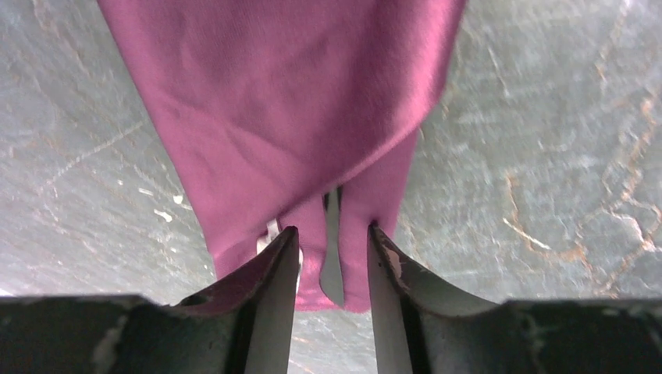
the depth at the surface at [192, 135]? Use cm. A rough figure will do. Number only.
12
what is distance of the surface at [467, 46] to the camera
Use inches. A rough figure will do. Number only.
4
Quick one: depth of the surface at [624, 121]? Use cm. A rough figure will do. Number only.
10
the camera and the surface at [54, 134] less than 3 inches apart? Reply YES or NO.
NO
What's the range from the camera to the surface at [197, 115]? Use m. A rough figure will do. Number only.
0.12
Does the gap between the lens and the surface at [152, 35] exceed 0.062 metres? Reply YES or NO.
YES
